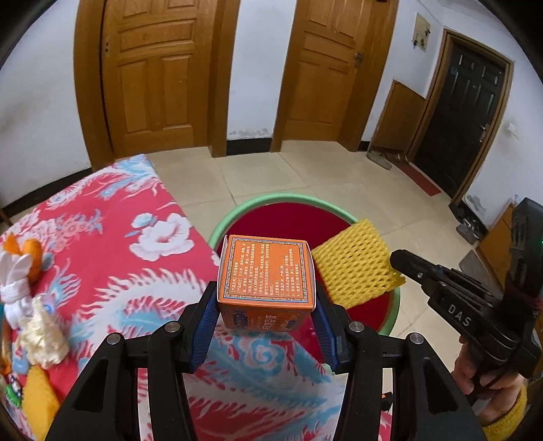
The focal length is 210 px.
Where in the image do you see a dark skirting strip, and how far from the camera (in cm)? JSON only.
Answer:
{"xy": [249, 146], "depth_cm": 144.9}

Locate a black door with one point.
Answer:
(465, 119)

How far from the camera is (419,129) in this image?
1.80m

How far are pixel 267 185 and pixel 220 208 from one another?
1.148ft

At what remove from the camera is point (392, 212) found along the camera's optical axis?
1.27m

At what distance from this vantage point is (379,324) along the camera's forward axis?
0.633 feet

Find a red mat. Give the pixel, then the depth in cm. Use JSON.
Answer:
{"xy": [421, 178], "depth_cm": 186.9}

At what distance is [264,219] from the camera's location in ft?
1.02

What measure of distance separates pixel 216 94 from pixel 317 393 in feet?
4.63

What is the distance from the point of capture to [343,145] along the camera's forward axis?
1931mm

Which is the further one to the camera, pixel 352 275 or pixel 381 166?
pixel 381 166

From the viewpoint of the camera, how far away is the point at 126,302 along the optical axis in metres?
0.15

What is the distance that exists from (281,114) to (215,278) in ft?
4.87

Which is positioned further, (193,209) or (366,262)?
(193,209)

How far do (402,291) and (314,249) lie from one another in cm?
91.6

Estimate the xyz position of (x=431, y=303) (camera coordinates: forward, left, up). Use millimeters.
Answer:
(106, -115, -50)

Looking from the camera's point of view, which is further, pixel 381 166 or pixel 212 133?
pixel 381 166

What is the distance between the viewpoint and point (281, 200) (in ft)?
1.00

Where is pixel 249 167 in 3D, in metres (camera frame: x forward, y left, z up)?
(1.362, 0.116, 0.435)

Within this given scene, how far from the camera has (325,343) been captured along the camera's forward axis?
0.07 meters
